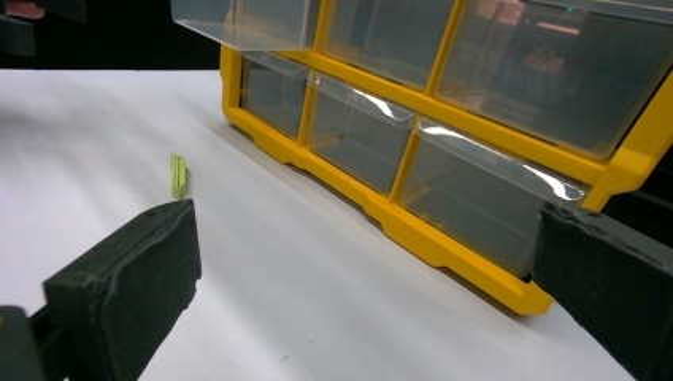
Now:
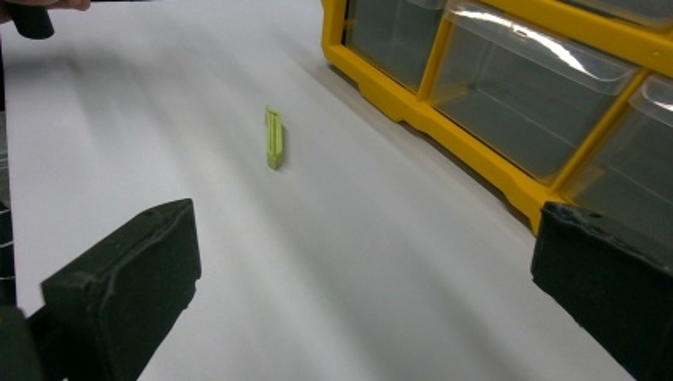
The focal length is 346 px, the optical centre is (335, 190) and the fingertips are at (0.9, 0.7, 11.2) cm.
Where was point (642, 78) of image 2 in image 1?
[418, 118]
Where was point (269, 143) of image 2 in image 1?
[173, 179]
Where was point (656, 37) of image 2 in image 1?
[419, 94]
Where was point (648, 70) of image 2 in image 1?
[420, 113]
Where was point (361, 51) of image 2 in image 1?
[255, 112]
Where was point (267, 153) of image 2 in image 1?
[172, 187]
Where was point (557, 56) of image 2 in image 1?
[376, 107]
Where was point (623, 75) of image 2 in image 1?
[408, 116]
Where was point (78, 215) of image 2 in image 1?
out of view
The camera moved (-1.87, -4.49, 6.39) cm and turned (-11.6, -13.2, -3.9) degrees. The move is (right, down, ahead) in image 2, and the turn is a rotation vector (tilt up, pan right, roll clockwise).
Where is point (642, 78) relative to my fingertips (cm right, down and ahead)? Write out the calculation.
Match in image 1: (418, 118)
Lens distortion: small
With the camera's turn undone = (418, 118) rotated by (11.6, 13.2, 3.9) degrees = (527, 39)
Disparity in x = 527 − 642 = -115 px
Pixels from centre = 527 − 335 = 192 px
Depth = (focal length × move right − pixels from centre × move ahead) / disparity = (346 × (-1.87) − 192 × 6.39) / (-115) = (-647.02 − 1226.88) / (-115) = -1873.9 / (-115) = 16.3 cm
Right of the camera = (x − centre x) × depth / focal length = (642 − 335) × 16.3 / 346 = 14.5 cm
Down from the camera = (y − centre y) × depth / focal length = (78 − 190) × 16.3 / 346 = -5.3 cm
Offset = (right, down, depth) − fingertips = (14.5, -5.3, 16.3) − (0.9, 0.7, 11.2) = (13.6, -6.0, 5.1) cm
If I closed now, would that point be between the fingertips? no
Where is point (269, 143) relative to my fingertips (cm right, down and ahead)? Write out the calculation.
Match in image 1: (173, 179)
Lens distortion: small
With the camera's turn undone = (173, 179) rotated by (11.6, 13.2, 3.9) degrees = (262, 103)
Disparity in y = 103 − 143 = -40 px
Pixels from centre = 103 − 190 = -87 px
Depth = (focal length × move down − pixels from centre × move ahead) / disparity = (346 × (-4.49) − (-87) × 6.39) / (-40) = (-1553.54 − (-555.93)) / (-40) = -997.61 / (-40) = 24.9 cm
Right of the camera = (x − centre x) × depth / focal length = (269 − 335) × 24.9 / 346 = -4.7 cm
Down from the camera = (y − centre y) × depth / focal length = (143 − 190) × 24.9 / 346 = -3.4 cm
Offset = (right, down, depth) − fingertips = (-4.7, -3.4, 24.9) − (0.9, 0.7, 11.2) = (-5.6, -4.1, 13.7) cm
If I closed now, would that point be between the fingertips? no
